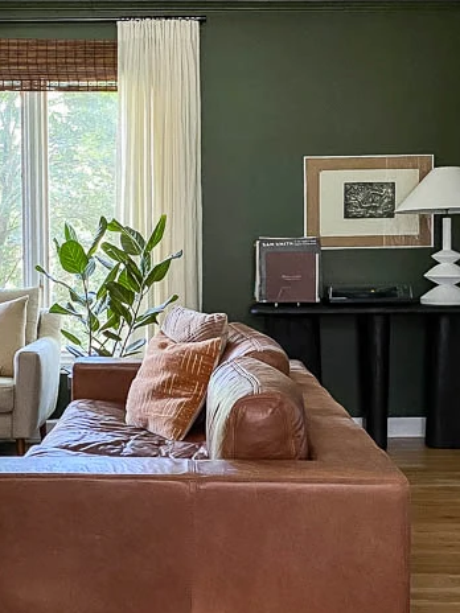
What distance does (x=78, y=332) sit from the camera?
709 centimetres

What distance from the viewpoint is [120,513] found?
271cm

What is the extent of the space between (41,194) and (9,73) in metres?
0.70

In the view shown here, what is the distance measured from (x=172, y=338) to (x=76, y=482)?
1939 millimetres

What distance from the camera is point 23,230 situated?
23.2ft

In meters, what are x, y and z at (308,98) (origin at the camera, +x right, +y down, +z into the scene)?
(0.46, -1.21, 7.02)

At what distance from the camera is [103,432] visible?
4166mm

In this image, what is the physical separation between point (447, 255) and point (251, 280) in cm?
116

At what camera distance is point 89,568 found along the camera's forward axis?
2722 millimetres

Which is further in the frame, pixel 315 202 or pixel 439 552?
pixel 315 202

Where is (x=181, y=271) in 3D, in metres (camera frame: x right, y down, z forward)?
(-0.28, -0.20, 6.95)

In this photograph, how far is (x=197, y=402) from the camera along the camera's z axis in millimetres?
4230

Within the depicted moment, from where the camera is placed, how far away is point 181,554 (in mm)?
2706

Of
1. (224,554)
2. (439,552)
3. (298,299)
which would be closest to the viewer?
(224,554)

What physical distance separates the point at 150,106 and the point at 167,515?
4560 mm

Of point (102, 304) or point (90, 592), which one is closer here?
point (90, 592)

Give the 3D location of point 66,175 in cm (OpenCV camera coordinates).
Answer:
(-96, -77, 710)

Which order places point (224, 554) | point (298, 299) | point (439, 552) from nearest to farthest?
point (224, 554)
point (439, 552)
point (298, 299)

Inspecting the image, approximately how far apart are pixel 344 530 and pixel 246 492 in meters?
0.24

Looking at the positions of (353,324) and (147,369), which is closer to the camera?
(147,369)

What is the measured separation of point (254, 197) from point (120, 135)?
0.85 metres

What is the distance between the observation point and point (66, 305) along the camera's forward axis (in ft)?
22.9

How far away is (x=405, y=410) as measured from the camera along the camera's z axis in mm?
7056
